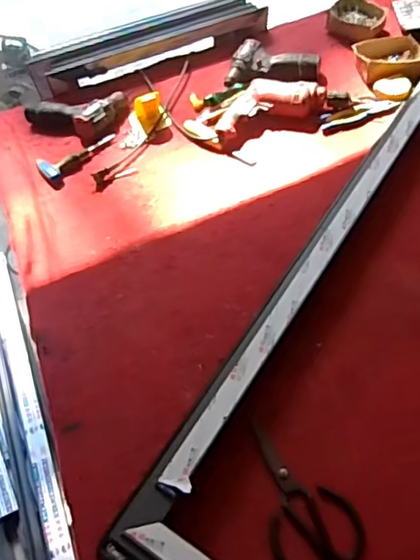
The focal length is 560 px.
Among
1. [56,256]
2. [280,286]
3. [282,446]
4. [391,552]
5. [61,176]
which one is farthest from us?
[61,176]

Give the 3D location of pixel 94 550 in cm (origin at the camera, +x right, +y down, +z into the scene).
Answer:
(-15.4, 36.1, 78.3)

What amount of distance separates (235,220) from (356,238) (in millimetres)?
233

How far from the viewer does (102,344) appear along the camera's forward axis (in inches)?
37.42

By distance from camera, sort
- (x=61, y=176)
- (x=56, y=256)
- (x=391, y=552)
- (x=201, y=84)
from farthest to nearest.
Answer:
(x=201, y=84)
(x=61, y=176)
(x=56, y=256)
(x=391, y=552)

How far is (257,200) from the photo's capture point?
3.688 ft

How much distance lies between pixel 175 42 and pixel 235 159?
432 mm

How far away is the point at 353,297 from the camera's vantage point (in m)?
0.922

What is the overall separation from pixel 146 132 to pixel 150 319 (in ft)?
1.639

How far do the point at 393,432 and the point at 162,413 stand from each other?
334mm

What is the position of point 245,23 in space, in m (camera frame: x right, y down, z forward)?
(0.094, -0.680, 1.446)

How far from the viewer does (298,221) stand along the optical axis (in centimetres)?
106.4

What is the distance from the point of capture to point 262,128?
1216 mm

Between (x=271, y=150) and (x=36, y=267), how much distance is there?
1.778 ft

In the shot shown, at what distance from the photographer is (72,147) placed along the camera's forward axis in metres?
1.274

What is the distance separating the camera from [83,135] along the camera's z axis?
1.258 meters

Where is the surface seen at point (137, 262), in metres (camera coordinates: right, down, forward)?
(-0.133, -0.035, 1.042)

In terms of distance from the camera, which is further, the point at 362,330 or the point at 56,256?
the point at 56,256

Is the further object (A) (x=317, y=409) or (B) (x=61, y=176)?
(B) (x=61, y=176)

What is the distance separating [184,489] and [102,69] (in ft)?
3.448

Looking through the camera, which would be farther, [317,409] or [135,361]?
[135,361]

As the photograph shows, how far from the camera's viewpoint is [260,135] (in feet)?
3.982

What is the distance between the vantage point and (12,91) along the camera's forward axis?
235.1 centimetres
